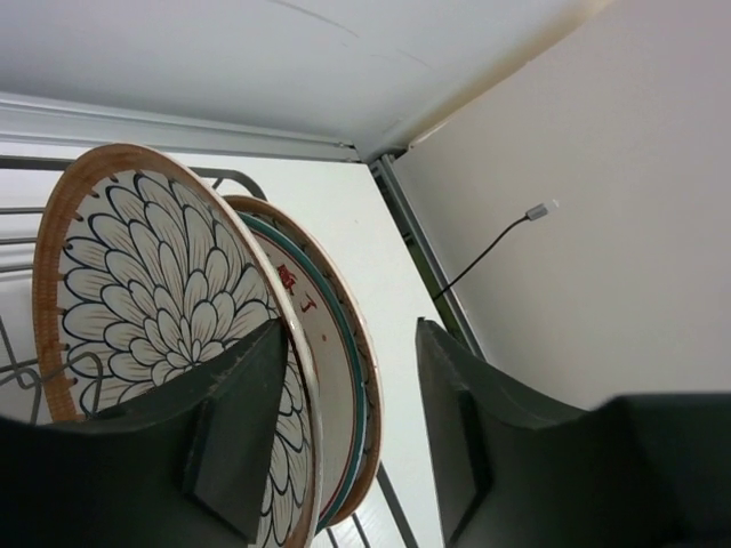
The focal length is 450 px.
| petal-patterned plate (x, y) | (147, 301) |
